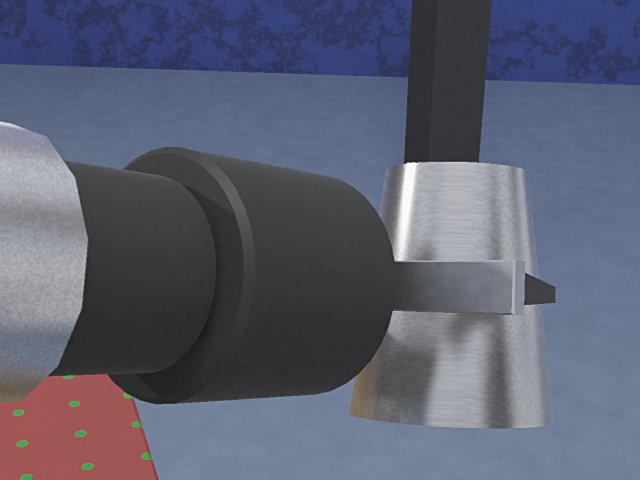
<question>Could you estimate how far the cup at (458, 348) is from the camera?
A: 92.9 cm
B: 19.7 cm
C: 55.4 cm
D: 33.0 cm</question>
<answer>D</answer>
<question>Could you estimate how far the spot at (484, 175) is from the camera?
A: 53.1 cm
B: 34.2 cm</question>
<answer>B</answer>
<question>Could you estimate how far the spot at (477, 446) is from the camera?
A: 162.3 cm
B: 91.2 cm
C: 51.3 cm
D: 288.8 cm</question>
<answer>A</answer>
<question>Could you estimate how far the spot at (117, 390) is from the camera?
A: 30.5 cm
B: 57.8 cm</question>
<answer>B</answer>
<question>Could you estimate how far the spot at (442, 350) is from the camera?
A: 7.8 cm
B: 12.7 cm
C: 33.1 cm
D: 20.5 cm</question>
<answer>C</answer>
